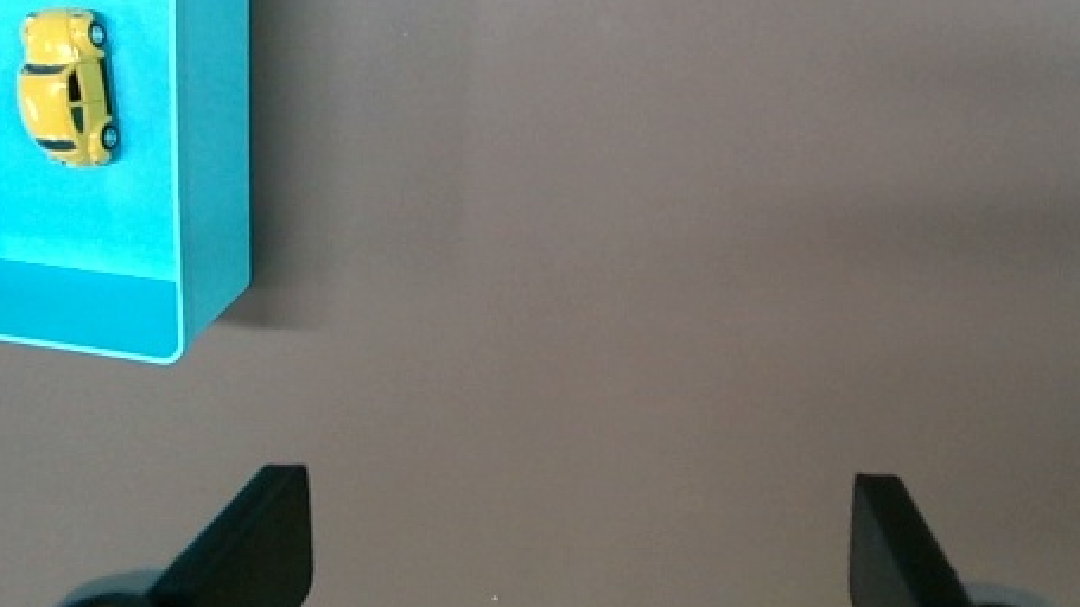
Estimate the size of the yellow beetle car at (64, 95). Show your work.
Physical span ≈ 10.1 cm
Opposite edges: (55, 11), (73, 164)
Span in the image = √((73 − 55)² + (164 − 11)²) = 154 px
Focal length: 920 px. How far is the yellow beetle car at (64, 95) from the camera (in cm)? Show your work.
Distance = focal length × physical span ÷ span in the image = 920 × 10.1 ÷ 154 = 60.3 cm
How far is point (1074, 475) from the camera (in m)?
0.617
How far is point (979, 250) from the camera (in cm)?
58.9
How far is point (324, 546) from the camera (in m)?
0.690
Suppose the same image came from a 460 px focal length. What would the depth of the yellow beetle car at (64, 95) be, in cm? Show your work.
Distance = focal length × physical span ÷ span in the image = 460 × 10.1 ÷ 154 = 30.2 cm
